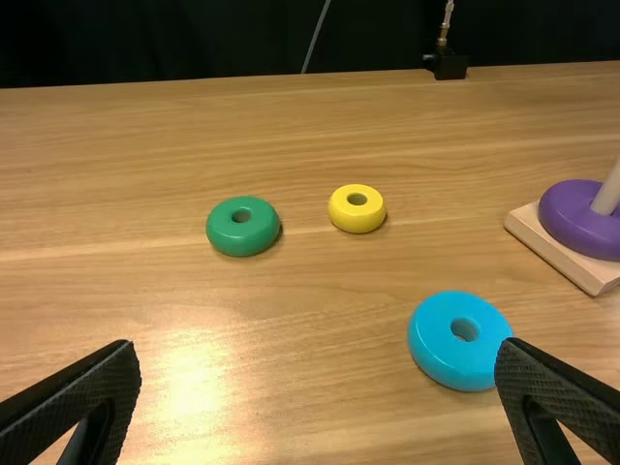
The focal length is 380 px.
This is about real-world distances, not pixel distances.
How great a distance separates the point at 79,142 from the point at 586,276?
49.9 cm

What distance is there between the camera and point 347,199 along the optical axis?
0.318m

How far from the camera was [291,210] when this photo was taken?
0.335m

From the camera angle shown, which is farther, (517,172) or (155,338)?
(517,172)

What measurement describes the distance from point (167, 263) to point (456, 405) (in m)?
0.218

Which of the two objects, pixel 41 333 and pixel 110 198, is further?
pixel 110 198

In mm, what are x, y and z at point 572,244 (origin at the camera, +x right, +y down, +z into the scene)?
(183, 10, 266)

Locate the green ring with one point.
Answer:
[243,226]

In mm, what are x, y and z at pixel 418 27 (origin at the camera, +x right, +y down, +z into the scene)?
(166, -322, 596)

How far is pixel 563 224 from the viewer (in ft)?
0.878

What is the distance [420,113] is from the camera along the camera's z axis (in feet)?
1.562

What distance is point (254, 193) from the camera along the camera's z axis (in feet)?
1.158

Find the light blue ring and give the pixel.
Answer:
(460,341)

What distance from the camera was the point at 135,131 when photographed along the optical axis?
444 millimetres

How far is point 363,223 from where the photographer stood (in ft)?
0.993

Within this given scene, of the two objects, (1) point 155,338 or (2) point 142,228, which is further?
(2) point 142,228

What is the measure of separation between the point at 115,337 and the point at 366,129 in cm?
33.6

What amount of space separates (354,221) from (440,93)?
0.323 metres

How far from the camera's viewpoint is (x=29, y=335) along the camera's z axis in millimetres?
241
